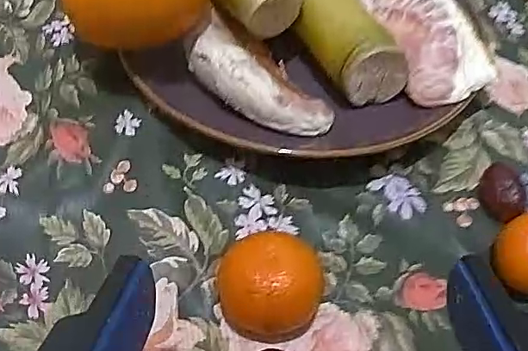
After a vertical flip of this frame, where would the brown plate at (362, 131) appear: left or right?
right
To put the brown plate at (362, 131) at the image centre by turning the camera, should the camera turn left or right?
right
